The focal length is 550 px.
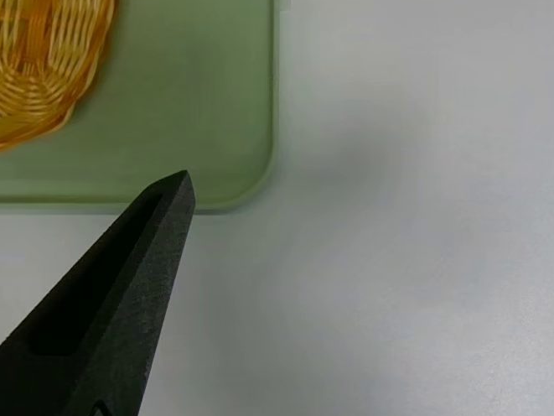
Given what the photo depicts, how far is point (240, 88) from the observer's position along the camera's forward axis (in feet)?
0.99

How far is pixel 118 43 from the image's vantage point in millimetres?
314

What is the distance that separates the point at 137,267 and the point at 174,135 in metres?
0.22

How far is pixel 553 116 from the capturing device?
0.901 ft

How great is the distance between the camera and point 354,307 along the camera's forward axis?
0.29 meters

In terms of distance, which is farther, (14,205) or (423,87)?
(14,205)

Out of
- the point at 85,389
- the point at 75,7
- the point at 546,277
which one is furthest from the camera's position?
the point at 75,7

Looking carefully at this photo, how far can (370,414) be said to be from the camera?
0.28 metres

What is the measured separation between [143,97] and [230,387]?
0.17m

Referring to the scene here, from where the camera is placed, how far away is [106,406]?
81 millimetres

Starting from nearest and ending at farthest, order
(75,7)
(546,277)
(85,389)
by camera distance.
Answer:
(85,389) → (546,277) → (75,7)

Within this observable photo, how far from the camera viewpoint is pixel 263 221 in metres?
0.30

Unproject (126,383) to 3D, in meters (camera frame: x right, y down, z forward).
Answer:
(-0.023, 0.027, 0.088)

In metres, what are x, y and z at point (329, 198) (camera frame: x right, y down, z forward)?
(0.029, -0.005, 0.293)

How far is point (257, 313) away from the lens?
0.976 feet

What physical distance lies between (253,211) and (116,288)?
21.1cm

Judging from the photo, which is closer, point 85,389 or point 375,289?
point 85,389

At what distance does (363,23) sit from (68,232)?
198mm

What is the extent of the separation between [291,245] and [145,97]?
11.4 centimetres

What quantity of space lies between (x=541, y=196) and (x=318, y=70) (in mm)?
138

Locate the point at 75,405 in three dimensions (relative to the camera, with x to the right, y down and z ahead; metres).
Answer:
(-0.025, 0.025, 0.071)

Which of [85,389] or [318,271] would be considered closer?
[85,389]

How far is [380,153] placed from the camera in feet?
0.95
